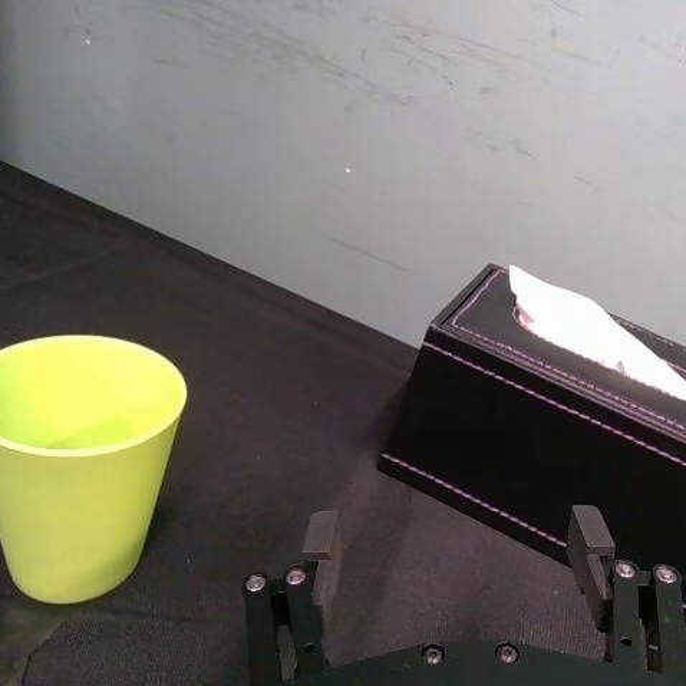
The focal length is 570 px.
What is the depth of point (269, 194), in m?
0.735
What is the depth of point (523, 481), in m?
0.287
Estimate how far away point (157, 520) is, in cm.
24.6
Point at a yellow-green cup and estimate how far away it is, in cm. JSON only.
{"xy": [73, 459], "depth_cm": 15.7}
